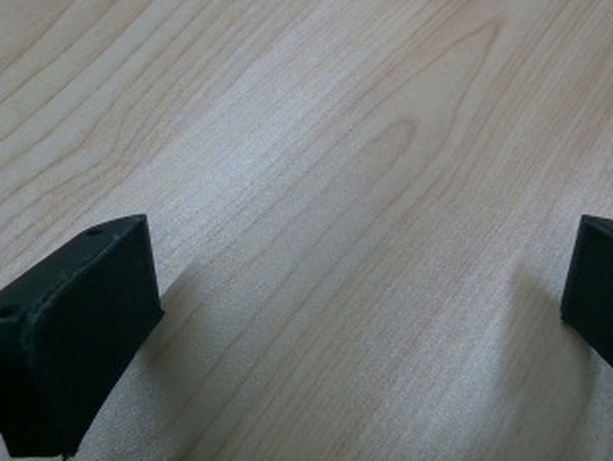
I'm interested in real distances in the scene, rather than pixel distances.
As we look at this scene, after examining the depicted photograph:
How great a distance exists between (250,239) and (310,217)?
15mm

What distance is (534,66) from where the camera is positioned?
4.86 inches

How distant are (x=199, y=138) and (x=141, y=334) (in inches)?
2.28

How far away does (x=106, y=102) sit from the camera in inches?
4.88

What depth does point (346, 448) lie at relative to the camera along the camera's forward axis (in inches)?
3.36

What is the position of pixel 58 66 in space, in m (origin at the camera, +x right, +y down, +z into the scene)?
(-0.074, -0.049, 0.130)

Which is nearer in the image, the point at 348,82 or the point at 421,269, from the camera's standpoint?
the point at 421,269

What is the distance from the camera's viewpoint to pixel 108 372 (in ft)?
0.230

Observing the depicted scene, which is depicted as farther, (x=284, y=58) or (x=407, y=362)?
(x=284, y=58)

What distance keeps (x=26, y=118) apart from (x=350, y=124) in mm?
90

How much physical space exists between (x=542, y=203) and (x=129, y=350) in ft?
0.323

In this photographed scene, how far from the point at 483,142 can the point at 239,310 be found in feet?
0.251

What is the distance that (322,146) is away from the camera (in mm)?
115

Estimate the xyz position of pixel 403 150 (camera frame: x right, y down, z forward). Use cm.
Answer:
(2.6, -2.1, 11.3)

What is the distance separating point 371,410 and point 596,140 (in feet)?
0.303

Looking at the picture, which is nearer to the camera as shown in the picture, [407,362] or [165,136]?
[407,362]

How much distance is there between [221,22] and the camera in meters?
0.135

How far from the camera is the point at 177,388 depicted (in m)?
0.092

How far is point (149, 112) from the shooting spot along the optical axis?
12.2cm

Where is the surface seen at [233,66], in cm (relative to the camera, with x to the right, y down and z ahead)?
(-2.1, -4.8, 12.7)

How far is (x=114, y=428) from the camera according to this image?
8.9cm
